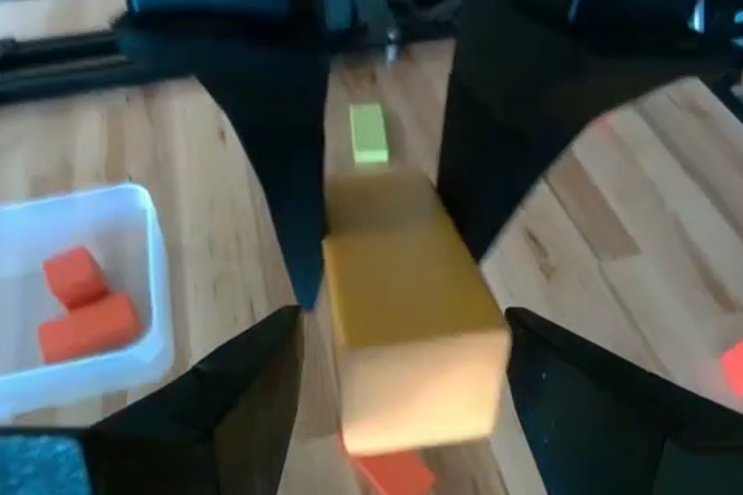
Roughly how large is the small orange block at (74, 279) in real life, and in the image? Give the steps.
True size ≈ 3.7 cm
Endpoints: (65, 254), (84, 303)
Size in pixels = √((84 - 65)² + (303 - 254)²) = 53 px
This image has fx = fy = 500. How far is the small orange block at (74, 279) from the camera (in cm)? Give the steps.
Distance from the camera = focal length · true size / size in pixels = 500 · 3.7 / 53 = 34.9 cm
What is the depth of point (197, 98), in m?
0.50
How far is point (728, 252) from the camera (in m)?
0.41
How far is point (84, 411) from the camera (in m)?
0.31
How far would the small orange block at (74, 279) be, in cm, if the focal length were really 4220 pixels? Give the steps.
Distance from the camera = focal length · true size / size in pixels = 4220 · 3.7 / 53 = 294.6 cm
